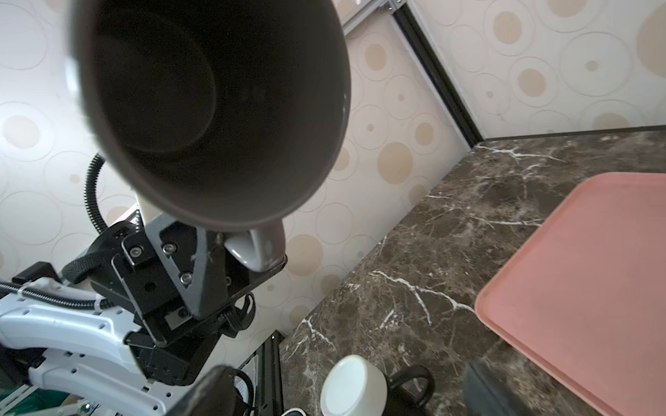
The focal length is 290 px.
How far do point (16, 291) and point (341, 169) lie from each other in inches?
22.84

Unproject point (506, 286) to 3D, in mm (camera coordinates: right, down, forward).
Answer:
(236, 100, 377)

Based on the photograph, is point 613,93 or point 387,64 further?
point 387,64

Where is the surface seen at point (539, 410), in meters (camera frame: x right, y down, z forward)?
(0.198, 0.181, 0.262)

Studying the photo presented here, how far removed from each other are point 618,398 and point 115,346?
464mm

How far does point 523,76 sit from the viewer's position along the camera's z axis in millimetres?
563

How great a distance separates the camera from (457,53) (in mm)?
666

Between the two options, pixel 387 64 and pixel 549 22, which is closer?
pixel 549 22

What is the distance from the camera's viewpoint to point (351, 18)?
0.663 metres

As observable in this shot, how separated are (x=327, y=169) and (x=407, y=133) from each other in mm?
712

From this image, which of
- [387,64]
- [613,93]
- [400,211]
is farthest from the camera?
[400,211]

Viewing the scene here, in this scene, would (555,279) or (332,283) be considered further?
(332,283)

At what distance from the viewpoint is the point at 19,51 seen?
22.41 inches

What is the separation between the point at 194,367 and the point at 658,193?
548 millimetres

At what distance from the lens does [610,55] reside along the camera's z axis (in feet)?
1.378

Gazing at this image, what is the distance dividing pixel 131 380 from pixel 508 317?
1.572ft

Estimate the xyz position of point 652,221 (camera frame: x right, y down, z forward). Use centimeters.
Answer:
(36.2, 1.4, 30.5)

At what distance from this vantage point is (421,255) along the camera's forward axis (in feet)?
1.836

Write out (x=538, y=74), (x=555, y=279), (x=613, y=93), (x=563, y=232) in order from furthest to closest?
(x=538, y=74), (x=613, y=93), (x=563, y=232), (x=555, y=279)

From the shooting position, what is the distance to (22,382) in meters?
0.343

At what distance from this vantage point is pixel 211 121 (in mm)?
171

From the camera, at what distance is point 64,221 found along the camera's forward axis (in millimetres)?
625

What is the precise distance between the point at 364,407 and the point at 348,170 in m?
0.534
